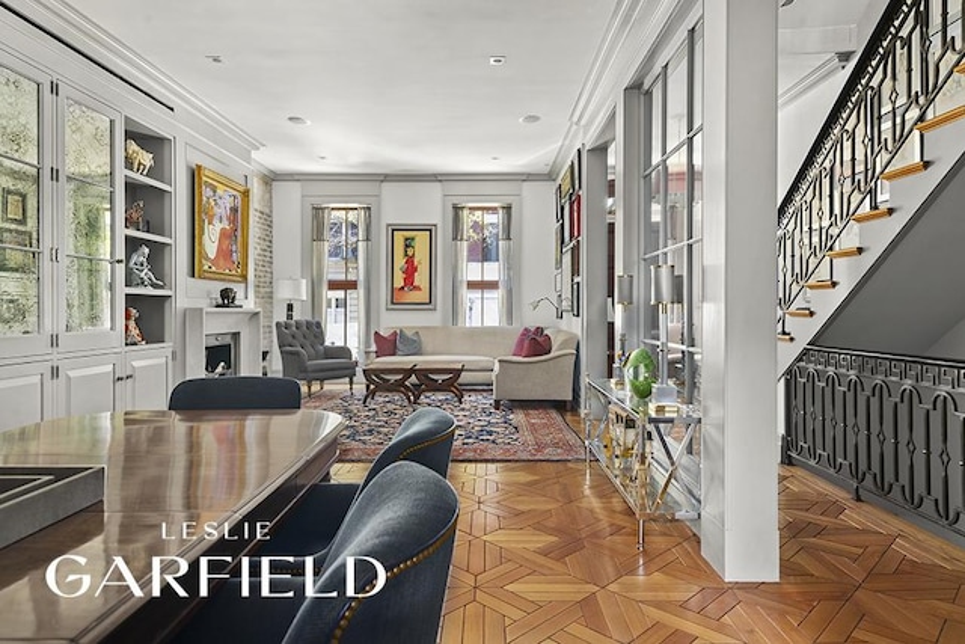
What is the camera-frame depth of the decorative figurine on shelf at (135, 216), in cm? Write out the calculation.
Edges: (137, 200), (137, 231)
Actual span across the view ≈ 25.4 cm
Span in the image = 231 - 200 = 31 px
Focal length ≈ 650 px
Distance = focal length · actual span / span in the image = 650 · 25.4 / 31 = 532.6 cm
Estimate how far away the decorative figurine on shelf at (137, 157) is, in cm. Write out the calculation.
Edges: (133, 140), (133, 172)
Actual span across the view ≈ 25.8 cm
Span in the image = 172 - 140 = 32 px
Distance = focal length · actual span / span in the image = 650 · 25.8 / 32 = 524.1 cm
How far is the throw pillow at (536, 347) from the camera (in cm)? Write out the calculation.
Edges: (521, 351), (552, 346)
Actual span across the view ≈ 33.8 cm
Span in the image = √((552 - 521)² + (351 - 346)²) = 31 px
Distance = focal length · actual span / span in the image = 650 · 33.8 / 31 = 708.7 cm
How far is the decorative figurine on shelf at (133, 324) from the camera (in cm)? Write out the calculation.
Edges: (134, 307), (135, 345)
Actual span across the view ≈ 30.0 cm
Span in the image = √((135 - 134)² + (345 - 307)²) = 38 px
Distance = focal length · actual span / span in the image = 650 · 30.0 / 38 = 513.2 cm
